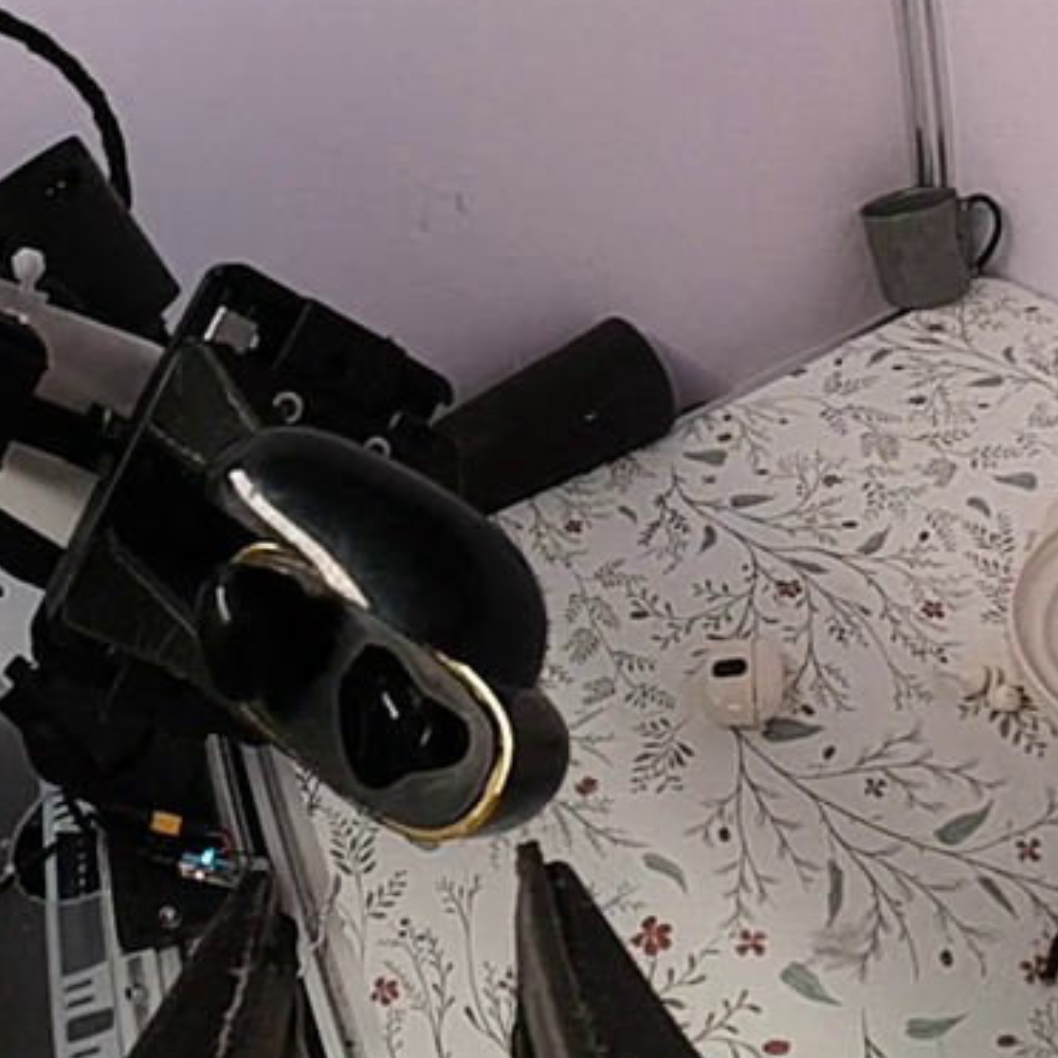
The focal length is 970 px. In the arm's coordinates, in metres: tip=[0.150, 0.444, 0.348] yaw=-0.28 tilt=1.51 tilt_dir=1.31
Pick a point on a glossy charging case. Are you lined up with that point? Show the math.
Glossy charging case: at (359, 587)
Spot straight below the gripper: below the picture
Offset right in the picture: about 0.003 m
Offset up in the picture: about 0.027 m
Picture right, in the arm's axes = (cos(yaw), sin(yaw)) = (cos(-0.28), sin(-0.28)) = (0.961, -0.276)
Picture up, in the arm's axes = (-sin(yaw), cos(yaw)) = (0.276, 0.961)
Move = offset right * picture right + offset up * picture up = 0.003 * (0.961, -0.276) + 0.027 * (0.276, 0.961) = (0.010, 0.025) m
Goal = tip + move = (0.150, 0.444) + (0.010, 0.025) = (0.160, 0.469) m
Distance to move = sqrt(0.010^2 + 0.025^2) = 0.027 m
Lined up (within 0.02 m)? 0.027 >= 0.02, so no
